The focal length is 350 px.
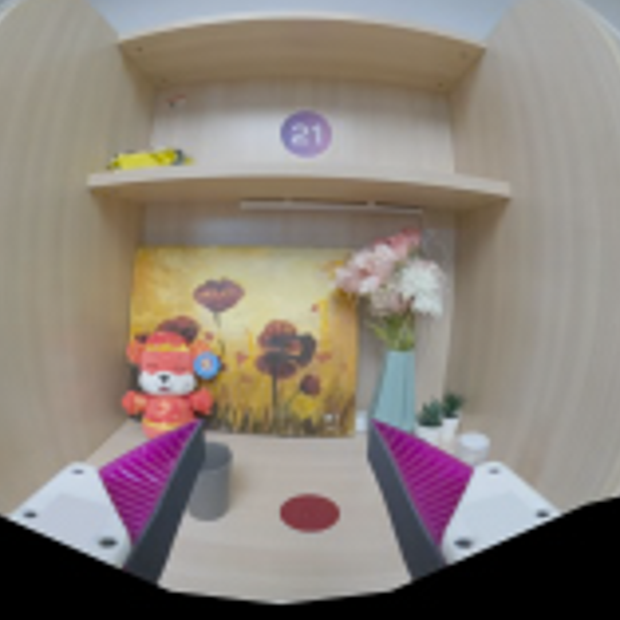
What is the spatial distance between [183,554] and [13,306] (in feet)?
1.31

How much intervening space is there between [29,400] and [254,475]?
1.296ft

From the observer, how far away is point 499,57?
424 millimetres

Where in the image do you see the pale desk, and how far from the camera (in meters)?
(266, 550), 0.370 meters

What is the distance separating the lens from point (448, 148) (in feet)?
2.38

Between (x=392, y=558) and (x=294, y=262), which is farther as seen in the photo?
(x=294, y=262)

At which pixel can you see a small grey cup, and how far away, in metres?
[211, 479], 0.395 metres

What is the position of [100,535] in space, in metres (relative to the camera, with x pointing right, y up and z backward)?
(-0.051, -0.059, -0.061)

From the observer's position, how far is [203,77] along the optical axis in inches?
26.05

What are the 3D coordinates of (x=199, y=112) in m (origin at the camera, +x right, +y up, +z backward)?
(-0.261, 0.478, -0.708)

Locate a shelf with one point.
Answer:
(294,191)

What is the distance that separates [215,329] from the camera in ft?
2.32

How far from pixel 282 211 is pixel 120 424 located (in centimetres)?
60.8

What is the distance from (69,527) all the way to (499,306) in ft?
2.14

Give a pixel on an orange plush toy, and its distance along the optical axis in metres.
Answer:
(167, 377), 0.590 metres

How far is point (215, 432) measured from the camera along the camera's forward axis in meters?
0.70

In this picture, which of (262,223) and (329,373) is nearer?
(329,373)

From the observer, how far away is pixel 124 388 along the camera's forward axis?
26.96 inches

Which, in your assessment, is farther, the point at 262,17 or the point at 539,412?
the point at 262,17

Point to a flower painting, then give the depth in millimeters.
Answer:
[282, 333], 708 millimeters

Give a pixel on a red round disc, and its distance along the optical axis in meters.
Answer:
(310, 515), 0.451 meters

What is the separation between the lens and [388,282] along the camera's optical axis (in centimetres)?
60.3

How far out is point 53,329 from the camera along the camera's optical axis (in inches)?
16.94
